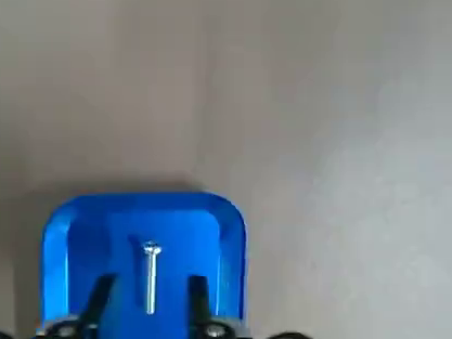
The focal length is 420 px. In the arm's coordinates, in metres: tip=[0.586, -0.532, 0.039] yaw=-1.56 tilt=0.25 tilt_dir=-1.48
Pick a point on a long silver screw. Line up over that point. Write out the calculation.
Long silver screw: pixel (150, 277)
Where the gripper would land: (145, 276)
Gap right in the image ~ 0.002 m
Gap up in the image ~ -0.001 m
Image right, in the arm's axes = (cos(yaw), sin(yaw)) = (cos(-1.56), sin(-1.56)) = (0.011, -1.000)
Image up, in the arm's axes = (-sin(yaw), cos(yaw)) = (1.000, 0.011)
Move = gap right * image right + gap up * image up = 0.002 * (0.011, -1.000) + (-0.001) * (1.000, 0.011) = (-0.001, -0.002) m
New position = tip + move = (0.586, -0.532) + (-0.001, -0.002) = (0.585, -0.534) m
Length of the move = sqrt((-0.001)**2 + (-0.002)**2) = 0.002 m
Lined up already (within 0.02 m)? 0.002 < 0.02, so yes
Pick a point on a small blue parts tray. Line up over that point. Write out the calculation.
Small blue parts tray: pixel (141, 232)
Where the gripper would land: (145, 276)
Gap right in the image ~ -0.001 m
Gap up in the image ~ 0.018 m
Image right, in the arm's axes = (cos(yaw), sin(yaw)) = (cos(-1.56), sin(-1.56)) = (0.011, -1.000)
Image up, in the arm's axes = (-sin(yaw), cos(yaw)) = (1.000, 0.011)
Move = gap right * image right + gap up * image up = -0.001 * (0.011, -1.000) + 0.018 * (1.000, 0.011) = (0.018, 0.001) m
New position = tip + move = (0.586, -0.532) + (0.018, 0.001) = (0.604, -0.531) m
Length of the move = sqrt(0.018**2 + 0.001**2) = 0.018 m
Lined up already (within 0.02 m)? 0.018 < 0.02, so yes
